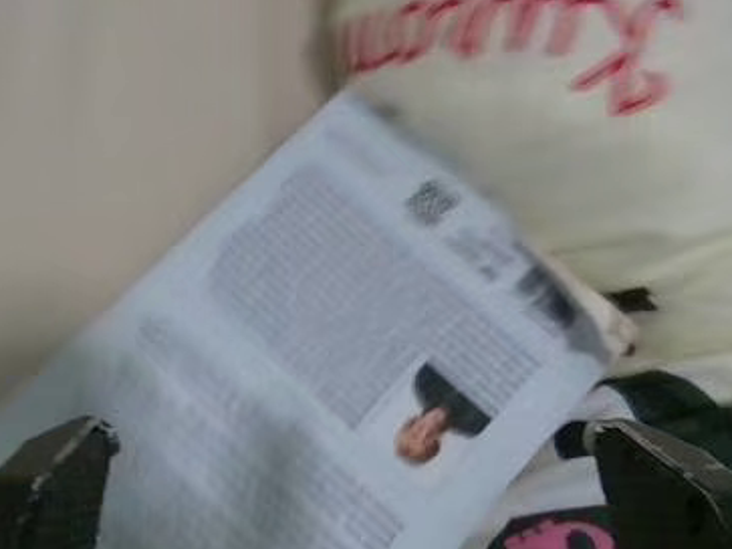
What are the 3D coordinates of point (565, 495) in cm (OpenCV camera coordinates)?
(6.6, 7.4, 27.5)

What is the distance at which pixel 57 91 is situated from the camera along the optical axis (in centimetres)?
29.4

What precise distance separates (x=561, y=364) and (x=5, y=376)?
188mm

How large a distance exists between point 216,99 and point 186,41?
2.6cm

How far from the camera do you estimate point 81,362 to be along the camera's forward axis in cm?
26.9

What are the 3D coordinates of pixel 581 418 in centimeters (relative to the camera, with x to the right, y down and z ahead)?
(7.3, 5.0, 28.4)

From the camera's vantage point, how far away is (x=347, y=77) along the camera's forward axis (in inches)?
13.45

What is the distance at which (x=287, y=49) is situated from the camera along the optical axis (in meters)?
0.337

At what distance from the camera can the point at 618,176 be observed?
0.988ft

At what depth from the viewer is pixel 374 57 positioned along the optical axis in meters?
0.336

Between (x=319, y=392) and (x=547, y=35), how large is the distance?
0.483 ft

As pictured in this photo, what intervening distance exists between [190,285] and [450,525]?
12.2 cm

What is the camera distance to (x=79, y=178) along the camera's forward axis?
0.946 ft

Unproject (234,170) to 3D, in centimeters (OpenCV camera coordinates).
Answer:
(-5.0, -3.9, 31.1)

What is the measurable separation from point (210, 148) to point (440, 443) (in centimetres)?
13.9

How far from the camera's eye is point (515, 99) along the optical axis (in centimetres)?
30.8

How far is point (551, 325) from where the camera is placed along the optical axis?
293mm

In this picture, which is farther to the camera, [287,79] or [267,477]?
[287,79]

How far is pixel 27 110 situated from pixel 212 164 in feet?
0.224
